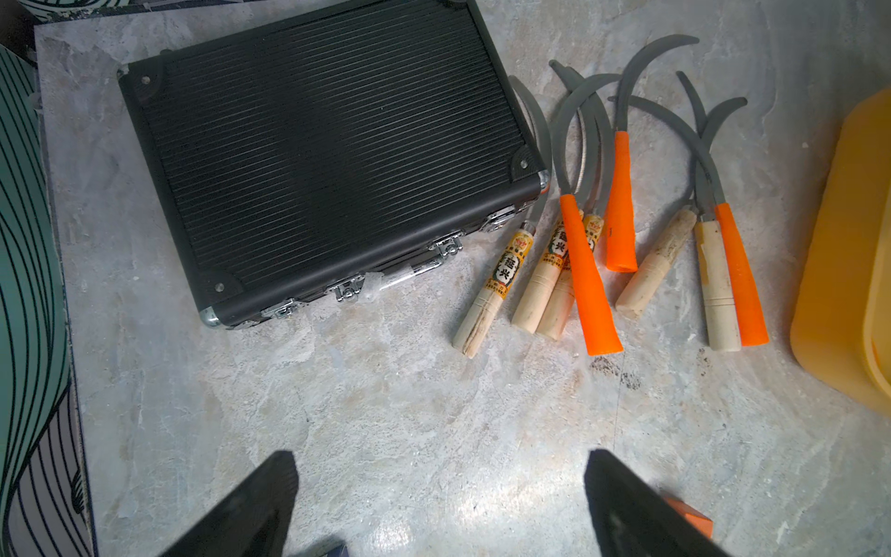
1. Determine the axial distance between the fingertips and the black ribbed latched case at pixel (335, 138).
21.1 cm
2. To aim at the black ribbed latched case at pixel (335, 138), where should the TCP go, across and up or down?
8.3 cm to the left, 7.2 cm up
